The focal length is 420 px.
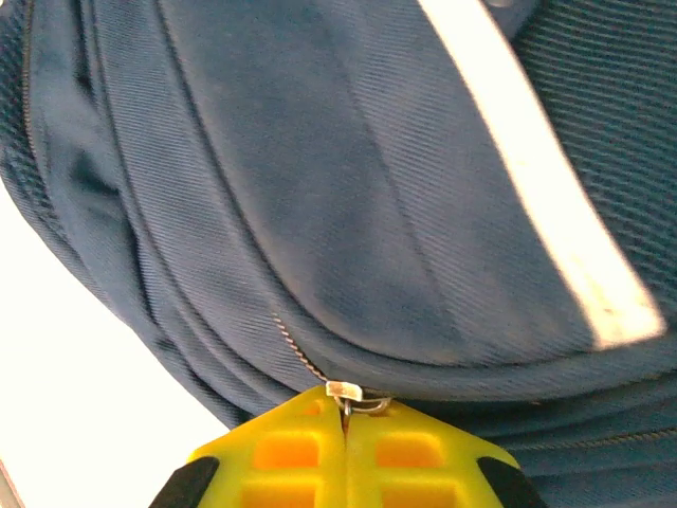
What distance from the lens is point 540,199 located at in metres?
0.07

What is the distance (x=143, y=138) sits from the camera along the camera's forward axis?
10.4 centimetres

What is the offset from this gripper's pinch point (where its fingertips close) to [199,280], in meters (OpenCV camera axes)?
(-0.034, -0.029, 0.004)

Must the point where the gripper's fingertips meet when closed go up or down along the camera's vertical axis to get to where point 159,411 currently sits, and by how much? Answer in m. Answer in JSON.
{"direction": "down", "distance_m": 0.038}

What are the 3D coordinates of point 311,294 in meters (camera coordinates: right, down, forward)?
(-0.006, 0.007, 0.080)

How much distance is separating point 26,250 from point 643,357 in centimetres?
25.7

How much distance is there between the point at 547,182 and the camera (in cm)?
6.7

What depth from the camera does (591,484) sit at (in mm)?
86

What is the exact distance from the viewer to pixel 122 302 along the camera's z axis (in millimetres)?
119

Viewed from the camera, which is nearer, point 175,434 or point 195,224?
point 195,224

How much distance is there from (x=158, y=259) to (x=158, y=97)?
40mm

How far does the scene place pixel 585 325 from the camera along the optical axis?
0.07 meters

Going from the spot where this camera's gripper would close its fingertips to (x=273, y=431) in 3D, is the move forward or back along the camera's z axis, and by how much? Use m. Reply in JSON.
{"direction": "back", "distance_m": 0.022}

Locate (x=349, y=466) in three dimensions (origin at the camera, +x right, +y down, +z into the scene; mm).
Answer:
(1, 31, 60)

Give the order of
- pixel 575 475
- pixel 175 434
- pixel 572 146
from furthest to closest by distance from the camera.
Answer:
1. pixel 175 434
2. pixel 575 475
3. pixel 572 146

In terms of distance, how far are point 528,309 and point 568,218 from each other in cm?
1.6

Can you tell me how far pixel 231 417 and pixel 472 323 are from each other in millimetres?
76

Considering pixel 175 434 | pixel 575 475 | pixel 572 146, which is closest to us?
pixel 572 146

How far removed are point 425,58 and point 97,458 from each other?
0.23m

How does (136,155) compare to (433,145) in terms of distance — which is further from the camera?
(136,155)

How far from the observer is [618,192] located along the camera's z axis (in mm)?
64

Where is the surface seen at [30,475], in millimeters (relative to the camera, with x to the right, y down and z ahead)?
(-154, 108, 204)

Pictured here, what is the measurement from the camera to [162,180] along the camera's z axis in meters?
0.10

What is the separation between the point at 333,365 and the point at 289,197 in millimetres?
34

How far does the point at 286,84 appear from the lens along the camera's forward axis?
0.285 feet

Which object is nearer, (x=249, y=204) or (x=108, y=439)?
(x=249, y=204)

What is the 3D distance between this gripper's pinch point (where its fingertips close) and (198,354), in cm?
4.3
